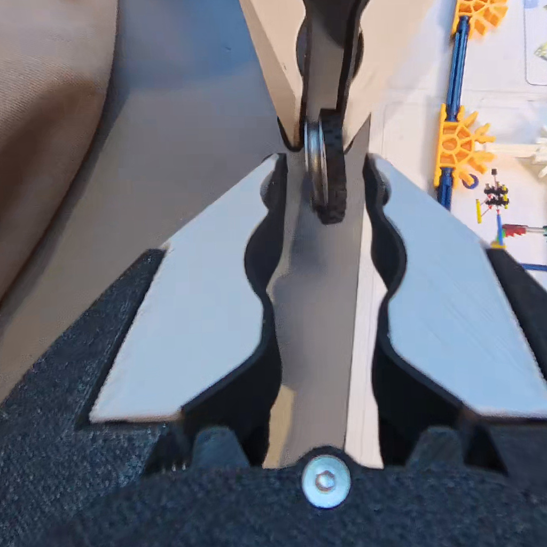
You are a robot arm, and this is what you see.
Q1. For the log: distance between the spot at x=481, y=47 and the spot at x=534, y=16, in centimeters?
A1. 3.0 cm.

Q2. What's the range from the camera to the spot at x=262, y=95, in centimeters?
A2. 19.7 cm.

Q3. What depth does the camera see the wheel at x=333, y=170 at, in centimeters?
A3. 14.6 cm.

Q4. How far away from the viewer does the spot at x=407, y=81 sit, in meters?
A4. 0.181 m.

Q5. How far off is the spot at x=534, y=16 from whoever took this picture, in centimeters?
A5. 16.9 cm.

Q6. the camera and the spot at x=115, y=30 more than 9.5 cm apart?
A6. Yes.

